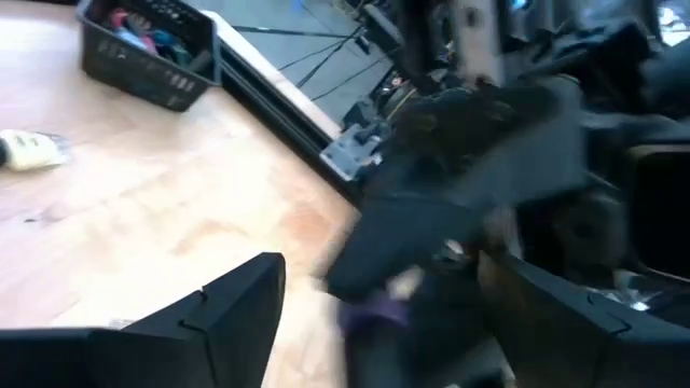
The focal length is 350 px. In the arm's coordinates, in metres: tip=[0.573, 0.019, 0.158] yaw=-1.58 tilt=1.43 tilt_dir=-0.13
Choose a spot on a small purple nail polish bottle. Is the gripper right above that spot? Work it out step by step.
Small purple nail polish bottle: at (372, 315)
Spot straight below the gripper: (380, 258)
Offset right in the image ≈ -0.008 m
Offset up in the image ≈ -0.029 m
Image right, in the arm's axes = (cos(yaw), sin(yaw)) = (cos(-1.58), sin(-1.58)) = (-0.009, -1.000)
Image up, in the arm's axes = (-sin(yaw), cos(yaw)) = (1.000, -0.009)
Move = offset right * image right + offset up * image up = -0.008 * (-0.009, -1.000) + (-0.029) * (1.000, -0.009) = (-0.029, 0.008) m
Goal = tip + move = (0.573, 0.019) + (-0.029, 0.008) = (0.544, 0.027) m
Distance to move = sqrt((-0.029)^2 + 0.008^2) = 0.030 m
Lined up (within 0.02 m)? 0.030 >= 0.02, so no
